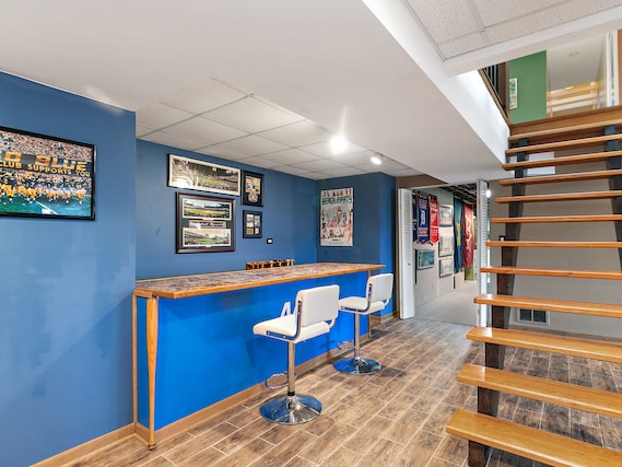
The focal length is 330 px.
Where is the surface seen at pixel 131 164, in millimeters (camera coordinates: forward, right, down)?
(2535, -1390, -534)

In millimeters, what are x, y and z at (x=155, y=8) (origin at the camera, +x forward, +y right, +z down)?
(1395, -662, -958)

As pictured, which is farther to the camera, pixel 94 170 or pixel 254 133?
pixel 254 133

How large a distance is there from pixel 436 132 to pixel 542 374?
2853mm

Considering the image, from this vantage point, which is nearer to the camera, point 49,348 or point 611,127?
point 49,348

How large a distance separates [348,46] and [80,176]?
195 cm

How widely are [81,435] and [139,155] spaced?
2.74 m

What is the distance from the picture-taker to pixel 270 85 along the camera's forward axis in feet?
7.02

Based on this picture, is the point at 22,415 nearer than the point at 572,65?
Yes

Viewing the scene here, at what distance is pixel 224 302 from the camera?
284 cm

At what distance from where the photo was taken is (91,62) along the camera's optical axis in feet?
6.05

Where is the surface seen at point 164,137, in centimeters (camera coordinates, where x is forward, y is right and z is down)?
(366, -164, -107)

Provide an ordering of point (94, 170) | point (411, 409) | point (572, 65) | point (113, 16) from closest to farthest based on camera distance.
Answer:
point (113, 16), point (94, 170), point (411, 409), point (572, 65)

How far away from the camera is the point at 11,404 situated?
6.36 feet

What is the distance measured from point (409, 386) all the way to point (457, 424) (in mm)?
1186

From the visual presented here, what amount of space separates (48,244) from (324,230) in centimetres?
455

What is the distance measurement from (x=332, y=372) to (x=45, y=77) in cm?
354

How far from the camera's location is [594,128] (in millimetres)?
3562

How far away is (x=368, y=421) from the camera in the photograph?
2.69m

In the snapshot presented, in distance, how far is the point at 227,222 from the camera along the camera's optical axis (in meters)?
4.62

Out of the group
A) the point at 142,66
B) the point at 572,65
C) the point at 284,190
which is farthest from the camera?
the point at 572,65

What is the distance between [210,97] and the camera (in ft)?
8.81

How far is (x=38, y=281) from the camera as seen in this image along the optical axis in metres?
2.07
